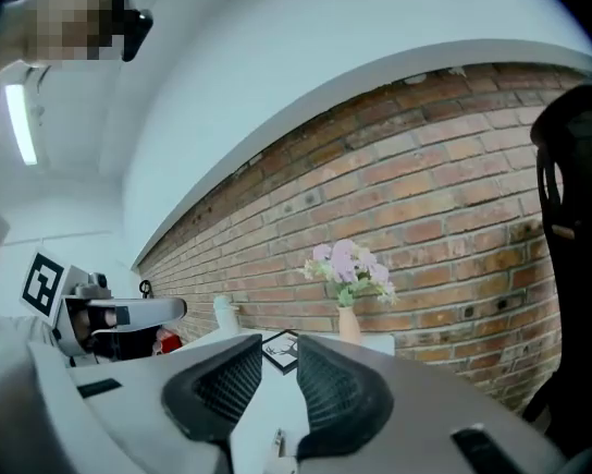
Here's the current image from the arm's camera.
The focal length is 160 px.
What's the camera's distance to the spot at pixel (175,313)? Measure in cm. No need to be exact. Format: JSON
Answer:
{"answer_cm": 14}
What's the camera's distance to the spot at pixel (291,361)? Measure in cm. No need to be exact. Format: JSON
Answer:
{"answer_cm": 38}
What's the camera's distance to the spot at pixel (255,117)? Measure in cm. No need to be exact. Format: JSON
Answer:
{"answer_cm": 42}
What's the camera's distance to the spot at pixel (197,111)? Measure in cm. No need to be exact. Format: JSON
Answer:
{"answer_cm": 55}
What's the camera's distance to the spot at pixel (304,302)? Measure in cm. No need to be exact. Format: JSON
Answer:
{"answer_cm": 54}
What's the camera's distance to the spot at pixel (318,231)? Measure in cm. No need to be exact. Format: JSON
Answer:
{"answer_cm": 50}
